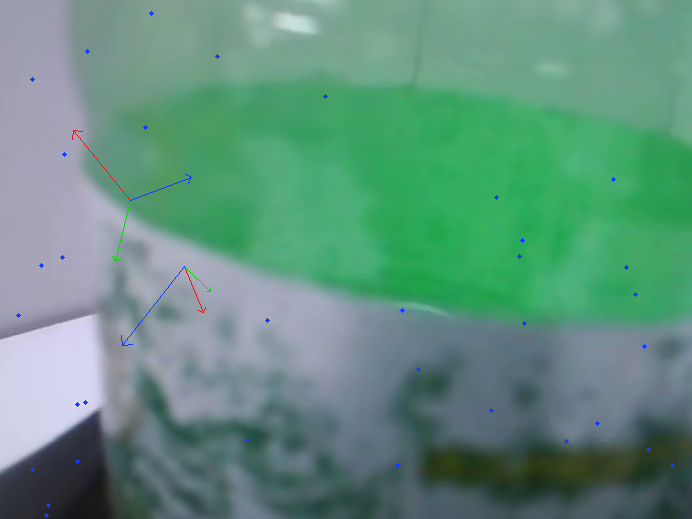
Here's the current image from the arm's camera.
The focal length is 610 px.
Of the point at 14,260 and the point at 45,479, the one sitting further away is the point at 14,260.
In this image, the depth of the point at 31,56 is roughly 25.7cm.
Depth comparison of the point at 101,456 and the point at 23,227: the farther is the point at 23,227.
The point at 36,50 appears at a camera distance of 25.7cm.
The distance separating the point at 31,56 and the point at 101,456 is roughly 22.8cm.
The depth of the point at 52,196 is 28.0cm.
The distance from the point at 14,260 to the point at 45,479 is 22.6cm.
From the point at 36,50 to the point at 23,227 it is 7.6cm.
